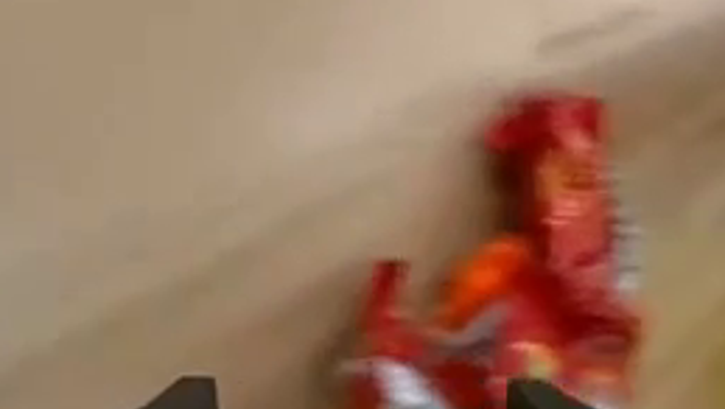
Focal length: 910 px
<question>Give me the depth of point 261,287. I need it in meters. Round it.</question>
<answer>0.19 m</answer>
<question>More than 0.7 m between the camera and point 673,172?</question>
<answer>no</answer>
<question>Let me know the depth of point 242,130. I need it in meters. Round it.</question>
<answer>0.19 m</answer>
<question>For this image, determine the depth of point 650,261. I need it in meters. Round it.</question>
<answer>0.34 m</answer>
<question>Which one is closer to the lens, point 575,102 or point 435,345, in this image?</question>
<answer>point 435,345</answer>
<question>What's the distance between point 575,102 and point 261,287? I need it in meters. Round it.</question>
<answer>0.12 m</answer>
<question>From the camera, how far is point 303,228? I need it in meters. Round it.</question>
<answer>0.20 m</answer>
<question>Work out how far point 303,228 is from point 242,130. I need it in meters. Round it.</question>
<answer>0.03 m</answer>
